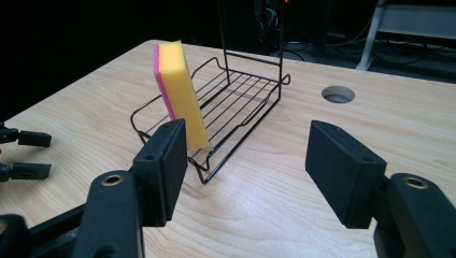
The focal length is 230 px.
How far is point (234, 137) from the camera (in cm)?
33.9
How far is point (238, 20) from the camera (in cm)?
146.6
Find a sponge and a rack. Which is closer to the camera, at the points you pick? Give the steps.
Sponge: at (179, 97), depth ≈ 22.8 cm
Rack: at (237, 90), depth ≈ 42.6 cm
Depths: 22.8 < 42.6
Closer: sponge
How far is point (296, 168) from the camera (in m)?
0.284
